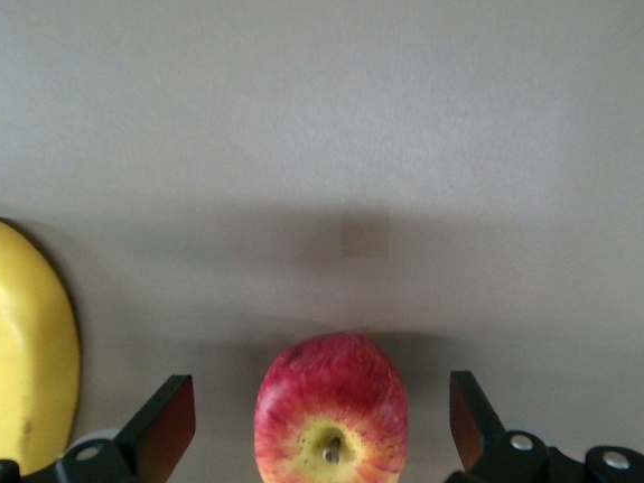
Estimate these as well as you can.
**Question:** Name the side of the banana where the apple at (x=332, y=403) isn't, right or left.
A: right B: left
**Answer:** B: left

**Question:** Which side of the banana would I tap, left or right as seen in the image, to move it farther from the apple?
A: left B: right
**Answer:** B: right

